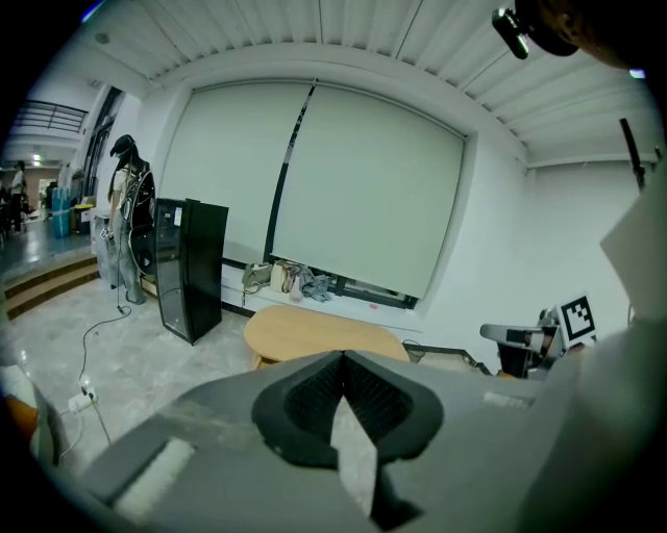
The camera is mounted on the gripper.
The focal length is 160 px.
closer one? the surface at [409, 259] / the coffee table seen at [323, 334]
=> coffee table seen at [323, 334]
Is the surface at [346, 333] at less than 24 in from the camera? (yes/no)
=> no
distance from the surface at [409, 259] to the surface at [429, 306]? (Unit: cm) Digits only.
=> 55.3
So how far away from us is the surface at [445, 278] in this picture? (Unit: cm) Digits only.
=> 140.4
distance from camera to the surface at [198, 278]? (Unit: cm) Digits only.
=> 91.8
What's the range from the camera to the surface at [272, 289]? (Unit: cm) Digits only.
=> 141.9
